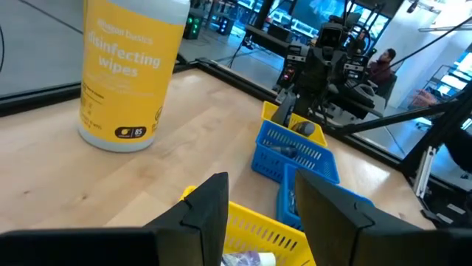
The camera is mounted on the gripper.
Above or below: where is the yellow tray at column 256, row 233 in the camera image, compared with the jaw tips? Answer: below
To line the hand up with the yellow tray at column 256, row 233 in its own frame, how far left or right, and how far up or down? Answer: right: 0.9 cm, down: 12.9 cm
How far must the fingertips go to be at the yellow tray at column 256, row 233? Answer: about 16.7 cm
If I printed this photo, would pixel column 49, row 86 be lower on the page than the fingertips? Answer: no
